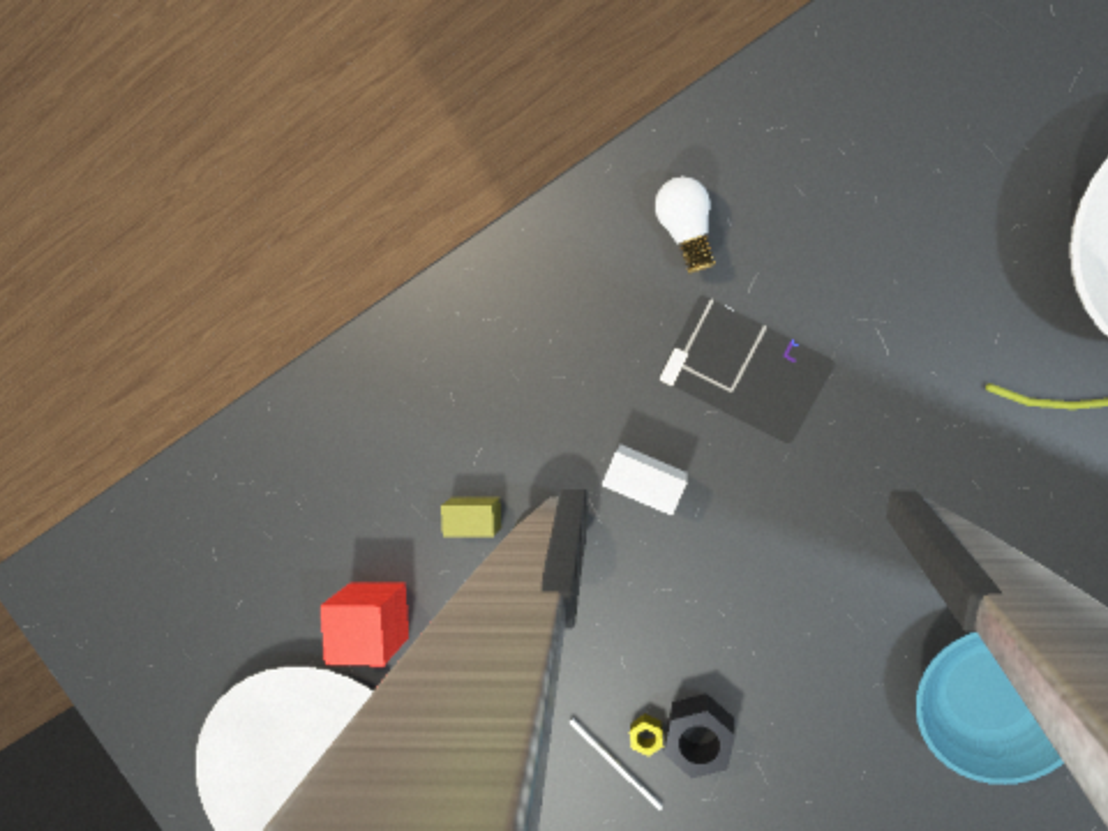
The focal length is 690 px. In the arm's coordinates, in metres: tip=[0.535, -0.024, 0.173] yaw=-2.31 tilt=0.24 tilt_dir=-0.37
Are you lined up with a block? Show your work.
Block: pixel (645, 478)
Where the gripper would land: (709, 387)
Error right in the picture ≈ -0.036 m
Error up in the picture ≈ -0.049 m
Picture right, in the arm's axes = (cos(yaw), sin(yaw)) = (cos(-2.31), sin(-2.31)) = (-0.674, -0.739)
Picture up, in the arm's axes = (-sin(yaw), cos(yaw)) = (0.739, -0.674)
Move = error right * picture right + error up * picture up = -0.036 * (-0.674, -0.739) + (-0.049) * (0.739, -0.674) = (-0.012, 0.060) m
Target = tip + move = (0.535, -0.024) + (-0.012, 0.060) = (0.523, 0.036) m
Distance to move = sqrt((-0.012)^2 + 0.060^2) = 0.061 m
Lined up (within 0.02 m)? 0.061 >= 0.02, so no
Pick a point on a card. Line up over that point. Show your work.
Card: pixel (746, 370)
Where the gripper would land: (709, 387)
Error right in the picture ≈ 0.020 m
Error up in the picture ≈ 0.010 m
Picture right, in the arm's axes = (cos(yaw), sin(yaw)) = (cos(-2.31), sin(-2.31)) = (-0.674, -0.739)
Picture up, in the arm's axes = (-sin(yaw), cos(yaw)) = (0.739, -0.674)
Move = error right * picture right + error up * picture up = 0.020 * (-0.674, -0.739) + 0.010 * (0.739, -0.674) = (-0.006, -0.022) m
Target = tip + move = (0.535, -0.024) + (-0.006, -0.022) = (0.529, -0.046) m
Distance to move = sqrt((-0.006)^2 + (-0.022)^2) = 0.023 m
Lined up before moving (within 0.02 m)? 0.023 >= 0.02, so no
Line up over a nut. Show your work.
Nut: pixel (700, 753)
Where the gripper would land: (709, 387)
Error right in the picture ≈ -0.002 m
Error up in the picture ≈ -0.222 m
Picture right, in the arm's axes = (cos(yaw), sin(yaw)) = (cos(-2.31), sin(-2.31)) = (-0.674, -0.739)
Picture up, in the arm's axes = (-sin(yaw), cos(yaw)) = (0.739, -0.674)
Move = error right * picture right + error up * picture up = -0.002 * (-0.674, -0.739) + (-0.222) * (0.739, -0.674) = (-0.163, 0.151) m
Target = tip + move = (0.535, -0.024) + (-0.163, 0.151) = (0.372, 0.127) m
Distance to move = sqrt((-0.163)^2 + 0.151^2) = 0.222 m
Lined up before moving (within 0.02 m)? 0.222 >= 0.02, so no
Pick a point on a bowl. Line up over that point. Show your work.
Bowl: pixel (979, 719)
Where the gripper would land: (709, 387)
Error right in the picture ≈ 0.161 m
Error up in the picture ≈ -0.193 m
Picture right, in the arm's axes = (cos(yaw), sin(yaw)) = (cos(-2.31), sin(-2.31)) = (-0.674, -0.739)
Picture up, in the arm's axes = (-sin(yaw), cos(yaw)) = (0.739, -0.674)
Move = error right * picture right + error up * picture up = 0.161 * (-0.674, -0.739) + (-0.193) * (0.739, -0.674) = (-0.251, 0.011) m
Target = tip + move = (0.535, -0.024) + (-0.251, 0.011) = (0.284, -0.013) m
Distance to move = sqrt((-0.251)^2 + 0.011^2) = 0.251 m
Lined up before moving (within 0.02 m)? 0.251 >= 0.02, so no
